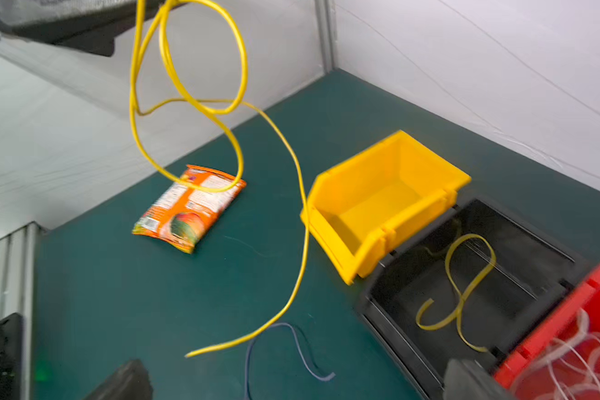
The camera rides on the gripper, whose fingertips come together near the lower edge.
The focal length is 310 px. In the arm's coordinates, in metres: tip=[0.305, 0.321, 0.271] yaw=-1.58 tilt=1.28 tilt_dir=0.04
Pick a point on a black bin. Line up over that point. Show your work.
Black bin: pixel (539, 270)
Going straight down, the gripper lands: below the picture
Offset right in the picture ≈ 0.233 m
Offset up in the picture ≈ 0.167 m
Picture right, in the arm's axes = (cos(yaw), sin(yaw)) = (cos(-1.58), sin(-1.58)) = (-0.009, -1.000)
Picture up, in the arm's axes = (-sin(yaw), cos(yaw)) = (1.000, -0.009)
Move = offset right × picture right + offset up × picture up = 0.233 × (-0.009, -1.000) + 0.167 × (1.000, -0.009) = (0.165, -0.235) m
New position = tip + move = (0.305, 0.321) + (0.165, -0.235) = (0.470, 0.086) m
Length of the move = √(0.165² + (-0.235)²) = 0.287 m
Lined up already (within 0.02 m)? 0.287 ≥ 0.02, so no
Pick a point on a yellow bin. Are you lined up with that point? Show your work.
Yellow bin: pixel (375, 198)
Going straight down, the gripper lands: below the picture
Offset right in the picture ≈ 0.083 m
Offset up in the picture ≈ 0.310 m
Picture right, in the arm's axes = (cos(yaw), sin(yaw)) = (cos(-1.58), sin(-1.58)) = (-0.009, -1.000)
Picture up, in the arm's axes = (-sin(yaw), cos(yaw)) = (1.000, -0.009)
Move = offset right × picture right + offset up × picture up = 0.083 × (-0.009, -1.000) + 0.310 × (1.000, -0.009) = (0.309, -0.086) m
New position = tip + move = (0.305, 0.321) + (0.309, -0.086) = (0.614, 0.235) m
Length of the move = √(0.309² + (-0.086)²) = 0.321 m
Lined up (within 0.02 m)? 0.321 ≥ 0.02, so no
